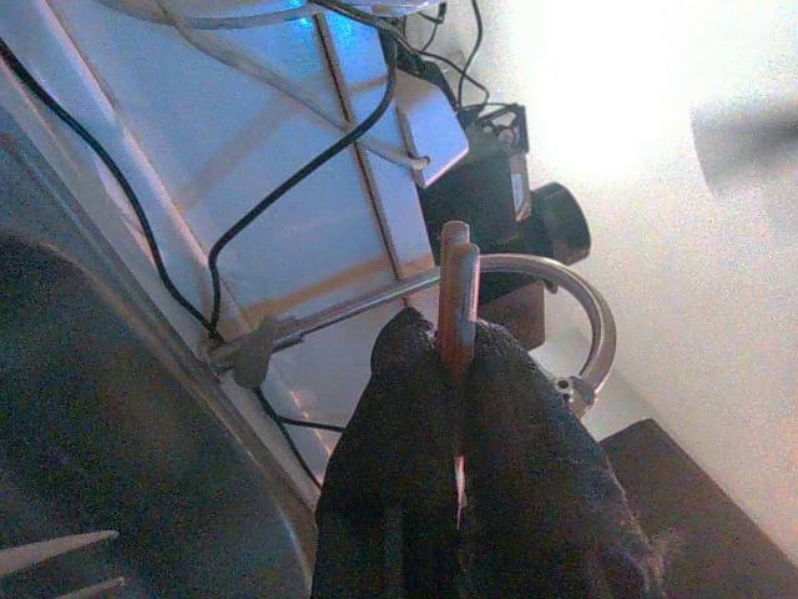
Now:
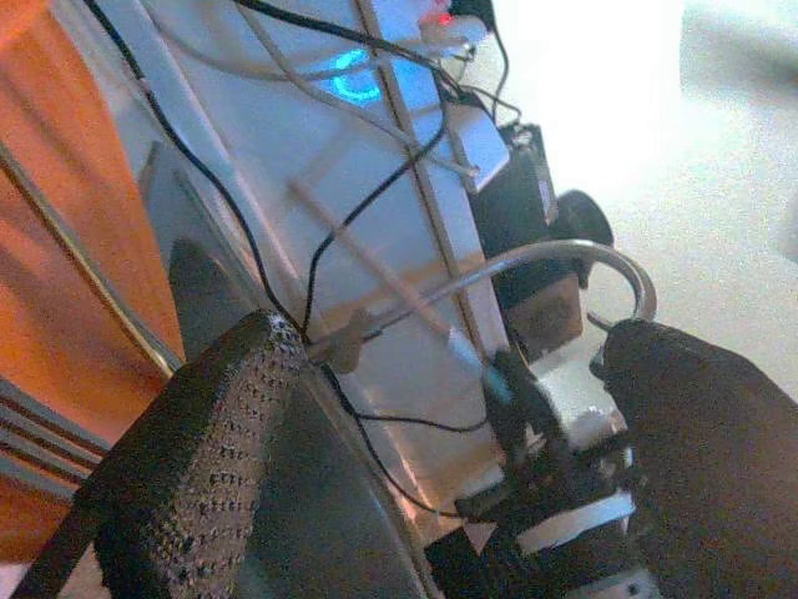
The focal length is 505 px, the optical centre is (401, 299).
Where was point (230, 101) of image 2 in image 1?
[113, 46]
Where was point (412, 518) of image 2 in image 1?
hidden
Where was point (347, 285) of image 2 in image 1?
[268, 278]
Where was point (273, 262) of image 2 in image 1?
[174, 242]
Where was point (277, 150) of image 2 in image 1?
[179, 114]
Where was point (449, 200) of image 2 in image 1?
[394, 192]
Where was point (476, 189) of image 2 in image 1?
[426, 183]
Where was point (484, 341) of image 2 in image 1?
hidden
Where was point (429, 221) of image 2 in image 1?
[369, 214]
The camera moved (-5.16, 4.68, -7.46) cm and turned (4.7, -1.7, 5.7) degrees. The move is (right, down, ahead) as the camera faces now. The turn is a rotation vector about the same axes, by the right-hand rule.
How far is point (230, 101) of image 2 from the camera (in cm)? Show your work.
Match in image 1: (113, 46)
Lens distortion: small
Without the rotation = (113, 46) rotated by (-4.7, 1.7, -5.7) degrees = (121, 127)
Disparity in x = 121 − 230 = -109 px
Pixels from centre = 121 − 401 = -280 px
Depth = (focal length × move right − pixels from centre × move ahead) ÷ disparity = (505 × (-5.16) − (-280) × (-7.46)) ÷ (-109) = (-2605.8 − 2088.8) ÷ (-109) = -4694.6 ÷ (-109) = 43.1 cm
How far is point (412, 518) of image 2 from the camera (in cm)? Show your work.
Match in image 1: hidden, so can't triangulate
Depth by eye ≈ 71.1 cm
